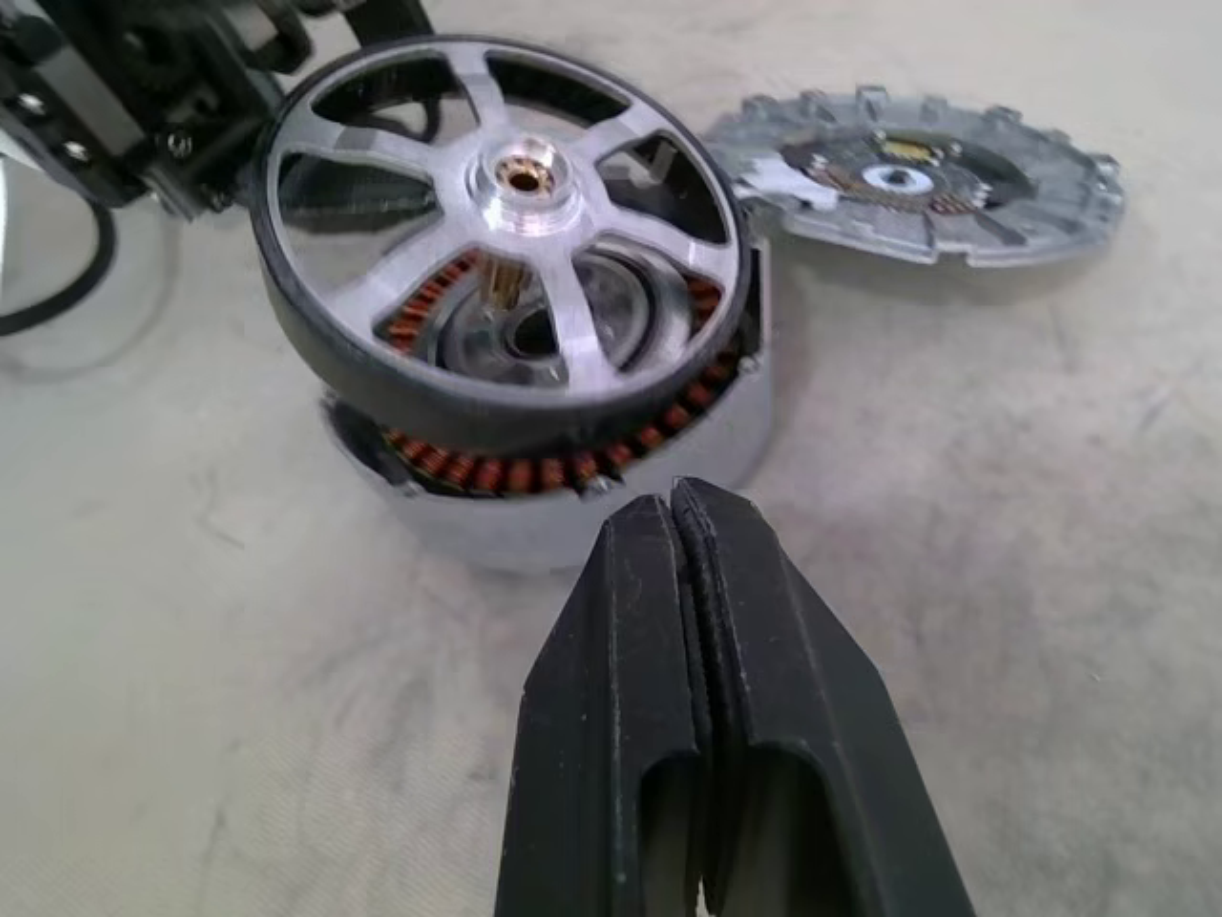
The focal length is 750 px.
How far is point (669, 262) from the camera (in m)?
0.14
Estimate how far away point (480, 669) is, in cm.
13.6
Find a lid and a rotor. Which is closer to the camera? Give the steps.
Lid: at (919, 178), depth ≈ 17.1 cm
Rotor: at (499, 241), depth ≈ 12.2 cm
Comparison: 12.2 < 17.1
Closer to the camera: rotor
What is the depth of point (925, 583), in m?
0.13
